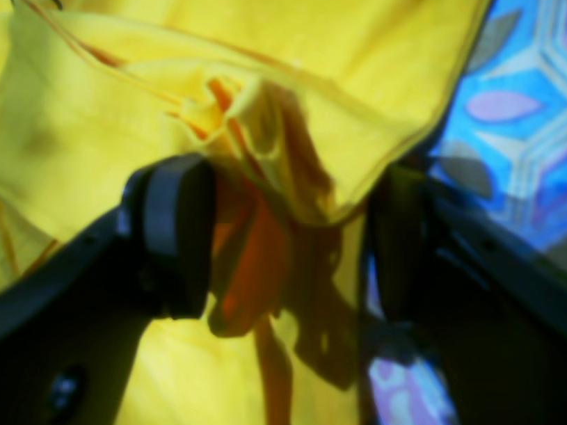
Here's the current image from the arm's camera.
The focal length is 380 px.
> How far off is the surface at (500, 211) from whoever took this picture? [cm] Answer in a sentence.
It's about 10.1 cm away.
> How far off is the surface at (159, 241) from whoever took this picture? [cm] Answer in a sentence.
It's about 8.1 cm away.
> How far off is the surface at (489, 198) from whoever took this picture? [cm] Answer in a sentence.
It's about 10.2 cm away.
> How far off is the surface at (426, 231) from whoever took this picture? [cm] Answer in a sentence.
It's about 8.1 cm away.
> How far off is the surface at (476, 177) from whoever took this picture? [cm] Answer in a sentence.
It's about 10.1 cm away.
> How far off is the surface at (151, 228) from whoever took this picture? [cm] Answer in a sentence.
It's about 8.1 cm away.
